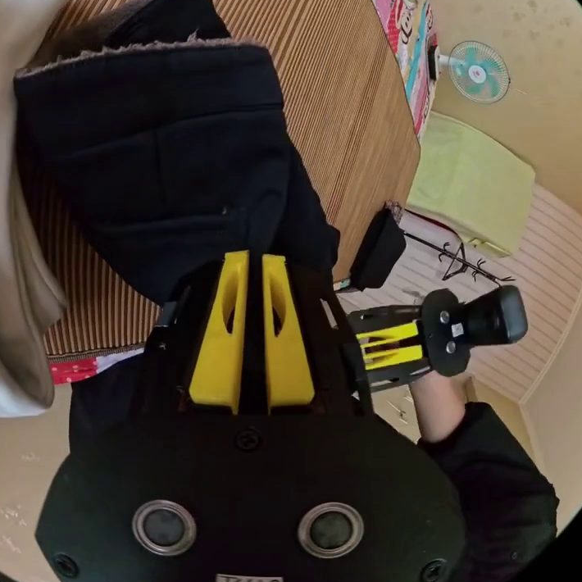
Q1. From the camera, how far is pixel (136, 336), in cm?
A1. 20.5 centimetres

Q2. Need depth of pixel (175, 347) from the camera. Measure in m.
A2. 0.072 metres

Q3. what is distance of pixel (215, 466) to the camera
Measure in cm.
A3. 4.4 centimetres

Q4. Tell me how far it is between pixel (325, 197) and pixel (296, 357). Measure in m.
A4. 0.428 metres

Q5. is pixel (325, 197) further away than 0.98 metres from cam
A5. no

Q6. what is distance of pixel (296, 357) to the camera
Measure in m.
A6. 0.077 metres

